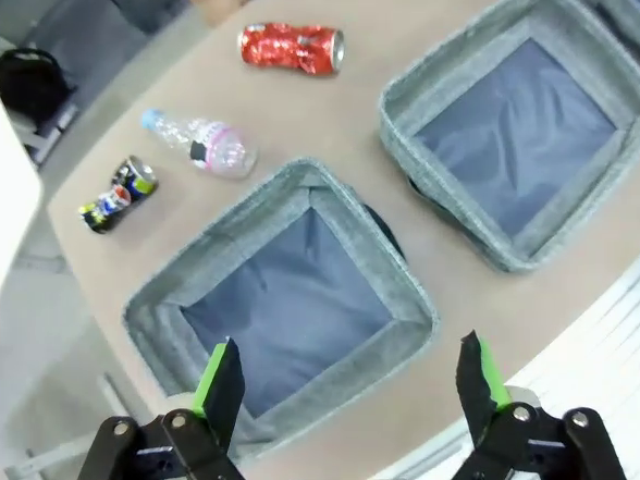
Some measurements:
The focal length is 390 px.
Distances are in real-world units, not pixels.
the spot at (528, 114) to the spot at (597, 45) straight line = 5.2in
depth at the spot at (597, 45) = 13.4in
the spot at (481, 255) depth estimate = 15.8in
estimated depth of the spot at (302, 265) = 17.3in
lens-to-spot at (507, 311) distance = 15.4in
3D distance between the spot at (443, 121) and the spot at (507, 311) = 8.8in
